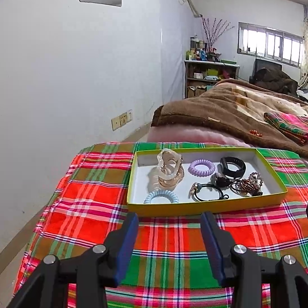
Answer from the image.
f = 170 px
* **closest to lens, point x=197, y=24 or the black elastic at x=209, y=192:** the black elastic at x=209, y=192
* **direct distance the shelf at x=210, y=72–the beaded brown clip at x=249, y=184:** 233.2 cm
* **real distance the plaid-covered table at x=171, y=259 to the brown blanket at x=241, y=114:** 66.3 cm
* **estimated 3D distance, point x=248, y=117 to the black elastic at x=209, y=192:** 52.9 cm
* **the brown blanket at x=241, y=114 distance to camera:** 66.6 cm
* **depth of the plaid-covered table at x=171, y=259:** 19.6 cm
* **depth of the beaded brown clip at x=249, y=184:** 29.0 cm
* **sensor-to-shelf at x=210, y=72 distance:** 218.2 cm
